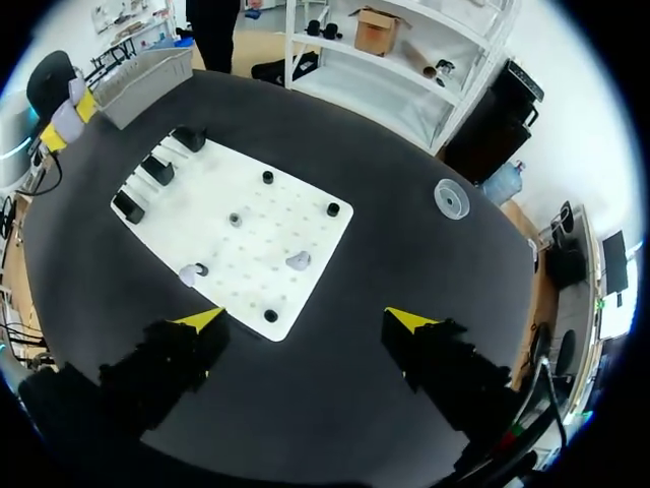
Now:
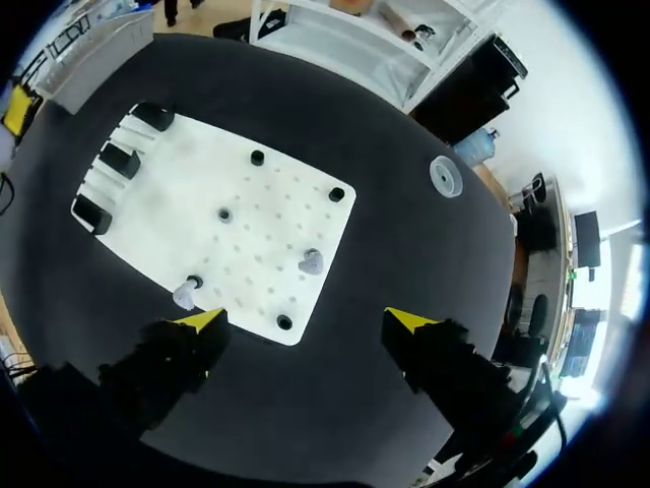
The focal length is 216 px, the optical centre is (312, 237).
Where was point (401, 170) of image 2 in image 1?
[403, 192]
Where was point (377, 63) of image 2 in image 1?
[405, 104]
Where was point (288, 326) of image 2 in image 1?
[274, 319]
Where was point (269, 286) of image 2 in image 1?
[264, 283]
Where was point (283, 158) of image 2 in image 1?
[289, 178]
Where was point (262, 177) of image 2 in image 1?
[270, 192]
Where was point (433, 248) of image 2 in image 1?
[435, 266]
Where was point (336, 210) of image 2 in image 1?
[332, 223]
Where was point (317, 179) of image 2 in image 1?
[316, 196]
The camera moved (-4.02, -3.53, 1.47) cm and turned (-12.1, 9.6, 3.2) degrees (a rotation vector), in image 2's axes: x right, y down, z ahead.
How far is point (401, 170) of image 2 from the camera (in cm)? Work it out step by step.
Same point in image 1: (403, 192)
Lens distortion: too large to triangulate
Estimated depth ≈ 23.8 cm
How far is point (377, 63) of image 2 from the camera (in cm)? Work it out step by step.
Same point in image 1: (405, 104)
Lens distortion: too large to triangulate
Estimated depth ≈ 115.1 cm
